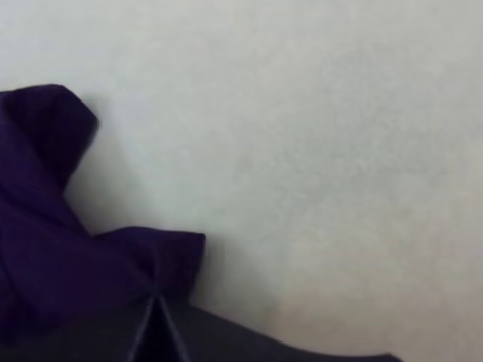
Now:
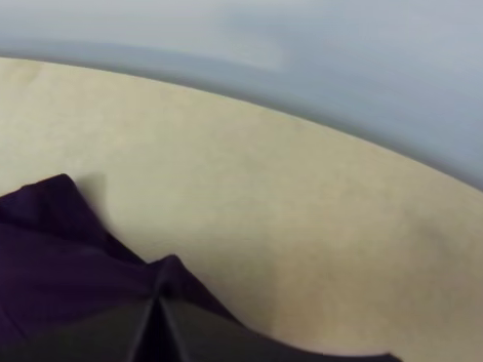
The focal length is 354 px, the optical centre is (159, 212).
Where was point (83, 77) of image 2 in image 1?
out of view
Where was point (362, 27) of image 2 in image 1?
out of view
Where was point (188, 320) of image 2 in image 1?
on the gripper
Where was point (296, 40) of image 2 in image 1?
out of view
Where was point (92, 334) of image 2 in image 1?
on the gripper
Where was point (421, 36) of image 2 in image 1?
out of view
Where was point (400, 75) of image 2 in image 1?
out of view
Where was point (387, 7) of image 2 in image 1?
out of view
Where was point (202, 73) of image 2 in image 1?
out of view
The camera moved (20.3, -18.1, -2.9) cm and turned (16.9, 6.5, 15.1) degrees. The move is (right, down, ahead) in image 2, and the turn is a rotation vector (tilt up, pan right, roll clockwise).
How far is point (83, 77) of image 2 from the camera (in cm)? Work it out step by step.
Match in image 1: out of view, so can't triangulate
Depth ≈ 23.5 cm
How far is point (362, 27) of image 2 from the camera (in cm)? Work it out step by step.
Match in image 1: out of view, so can't triangulate
Depth ≈ 16.2 cm
